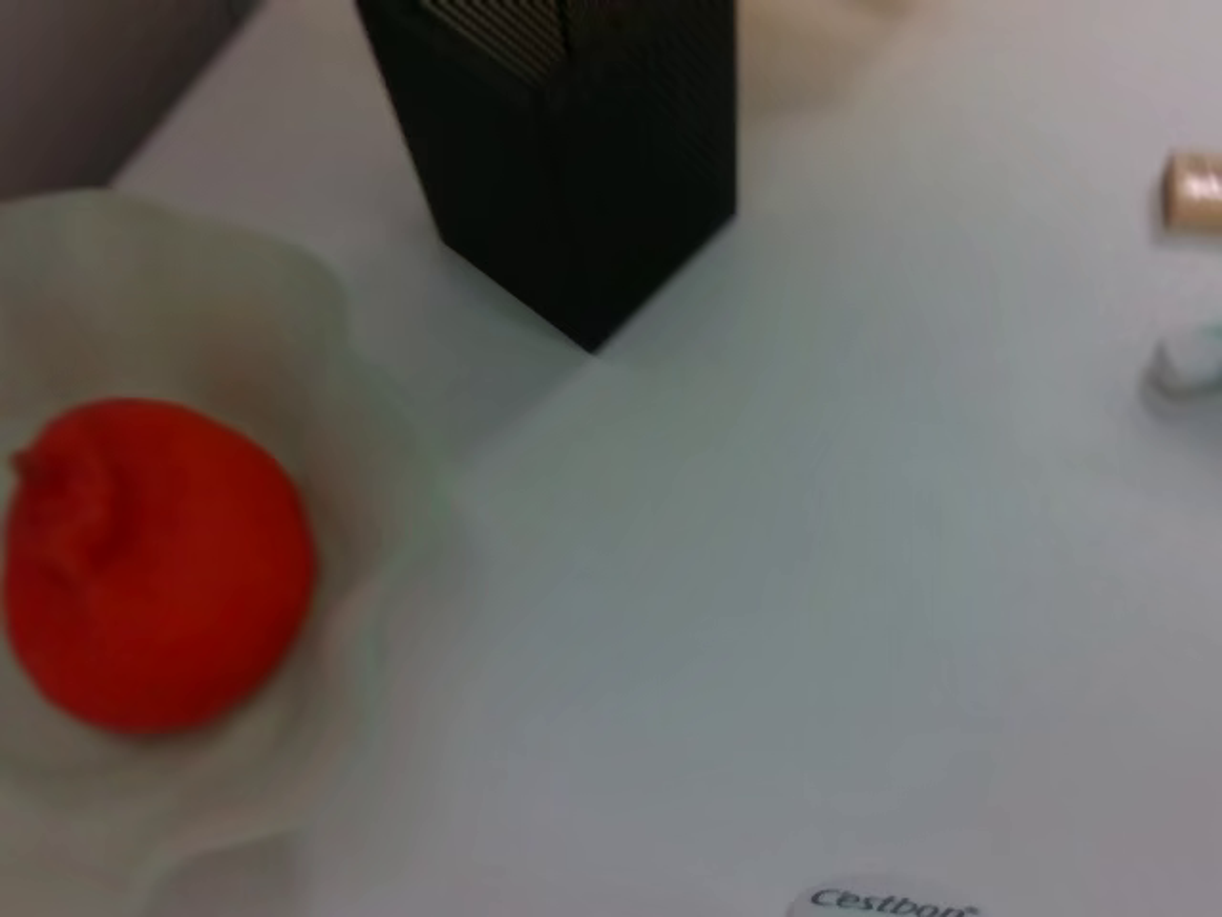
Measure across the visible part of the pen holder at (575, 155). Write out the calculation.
Physical span ≈ 9.5 cm
Edges: (419, 175), (736, 175)
Span in the image = 736 - 419 = 317 px
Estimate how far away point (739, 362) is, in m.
0.353
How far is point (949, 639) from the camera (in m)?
0.310
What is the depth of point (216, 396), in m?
0.342
